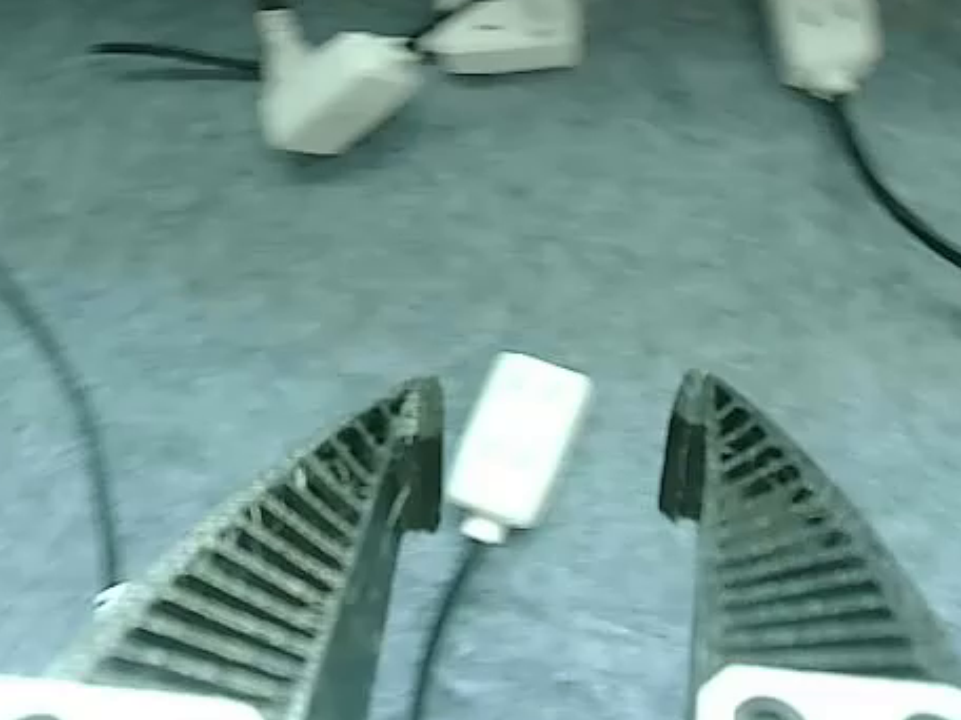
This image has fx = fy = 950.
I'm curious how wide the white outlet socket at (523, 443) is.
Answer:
3.4 cm
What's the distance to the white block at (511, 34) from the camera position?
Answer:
35.4 cm.
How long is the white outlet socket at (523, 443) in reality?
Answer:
It's about 6.1 cm long.
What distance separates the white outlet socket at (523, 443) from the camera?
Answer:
It's about 30.0 cm away.
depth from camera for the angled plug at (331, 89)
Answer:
The angled plug at (331, 89) sits about 34.1 cm away.
